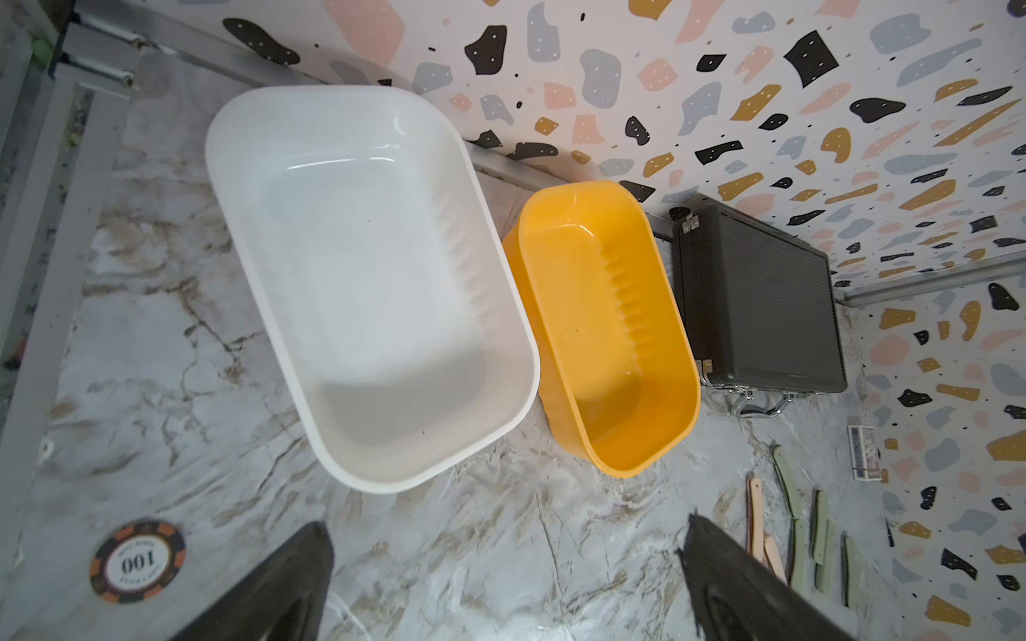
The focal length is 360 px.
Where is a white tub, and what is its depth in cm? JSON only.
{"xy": [347, 190], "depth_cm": 29.0}
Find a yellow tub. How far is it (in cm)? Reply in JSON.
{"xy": [621, 397], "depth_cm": 39.5}
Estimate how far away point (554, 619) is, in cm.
32.2
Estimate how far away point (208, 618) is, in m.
0.065
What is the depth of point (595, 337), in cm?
38.9
